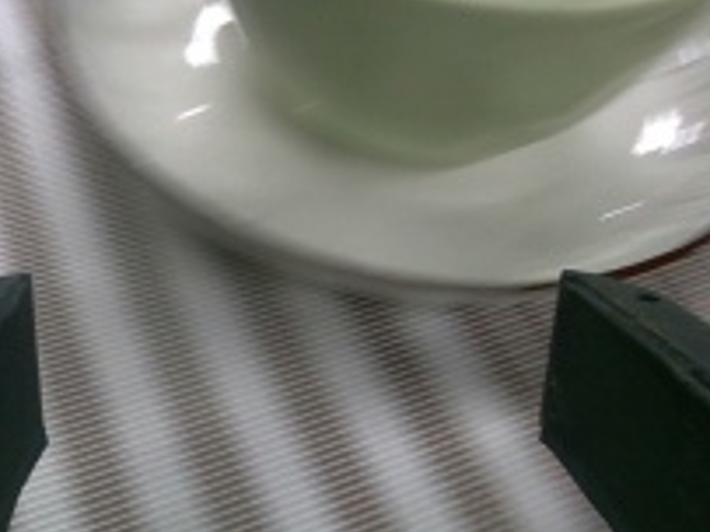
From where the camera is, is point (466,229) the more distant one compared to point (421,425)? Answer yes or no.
Yes
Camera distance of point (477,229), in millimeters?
199 mm
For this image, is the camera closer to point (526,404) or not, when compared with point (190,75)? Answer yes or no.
Yes
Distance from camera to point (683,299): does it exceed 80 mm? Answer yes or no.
Yes
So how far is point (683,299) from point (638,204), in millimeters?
26 mm
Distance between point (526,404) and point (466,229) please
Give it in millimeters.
48 mm
